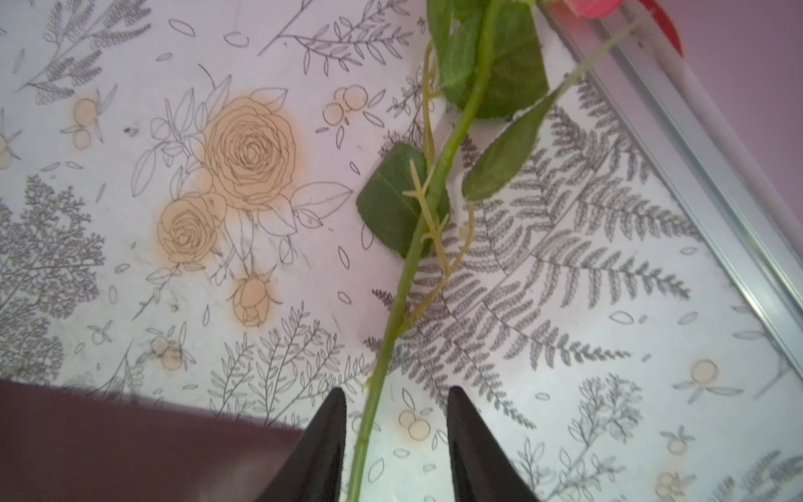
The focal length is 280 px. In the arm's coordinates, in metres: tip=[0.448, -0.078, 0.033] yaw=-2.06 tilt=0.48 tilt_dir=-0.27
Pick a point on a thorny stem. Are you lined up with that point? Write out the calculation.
Thorny stem: at (355, 475)
Going straight down, the gripper lands at: (399, 378)
Offset right in the picture ≈ -0.018 m
Offset up in the picture ≈ -0.038 m
Picture right, in the arm's axes = (cos(yaw), sin(yaw)) = (cos(-2.06), sin(-2.06)) = (-0.470, -0.883)
Picture up, in the arm's axes = (-sin(yaw), cos(yaw)) = (0.883, -0.470)
Move = offset right * picture right + offset up * picture up = -0.018 * (-0.470, -0.883) + (-0.038) * (0.883, -0.470) = (-0.025, 0.034) m
New position = tip + move = (0.448, -0.078) + (-0.025, 0.034) = (0.423, -0.044) m
Length of the move = sqrt((-0.025)^2 + 0.034^2) = 0.042 m
Lined up (within 0.02 m)? 0.042 >= 0.02, so no
